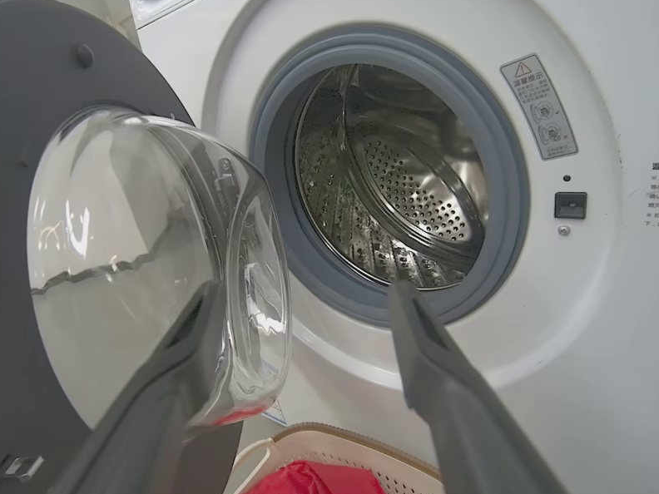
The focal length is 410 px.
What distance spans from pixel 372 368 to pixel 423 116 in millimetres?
397

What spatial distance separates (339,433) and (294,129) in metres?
0.402

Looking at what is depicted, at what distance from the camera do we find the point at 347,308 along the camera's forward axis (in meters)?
0.530

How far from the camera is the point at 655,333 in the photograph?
1.051 feet

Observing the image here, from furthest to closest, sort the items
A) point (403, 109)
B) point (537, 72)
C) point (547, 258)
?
point (403, 109)
point (547, 258)
point (537, 72)

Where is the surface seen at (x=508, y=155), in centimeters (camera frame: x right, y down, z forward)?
(14.5, -7.5, 34.0)

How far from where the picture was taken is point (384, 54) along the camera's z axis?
1.163 feet

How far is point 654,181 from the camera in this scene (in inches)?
11.01

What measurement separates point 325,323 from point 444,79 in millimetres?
344

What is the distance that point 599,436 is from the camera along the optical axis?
38.4 centimetres

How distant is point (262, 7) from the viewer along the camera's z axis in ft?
1.304

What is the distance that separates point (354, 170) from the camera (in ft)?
2.555

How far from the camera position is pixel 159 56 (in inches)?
19.42

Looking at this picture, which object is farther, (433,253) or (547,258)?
(433,253)

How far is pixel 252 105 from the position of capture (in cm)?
46.6

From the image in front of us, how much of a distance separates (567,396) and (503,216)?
17.2 cm

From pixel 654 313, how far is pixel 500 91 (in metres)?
0.200

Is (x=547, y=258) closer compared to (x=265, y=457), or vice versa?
(x=547, y=258)

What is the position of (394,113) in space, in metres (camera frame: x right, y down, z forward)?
(0.109, -0.225, 0.683)

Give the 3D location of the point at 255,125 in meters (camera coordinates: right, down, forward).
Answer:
(-0.088, -0.146, 0.476)

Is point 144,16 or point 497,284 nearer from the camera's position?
point 497,284

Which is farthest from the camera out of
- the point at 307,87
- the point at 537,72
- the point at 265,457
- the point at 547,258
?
the point at 265,457

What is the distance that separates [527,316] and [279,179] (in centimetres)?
31.8
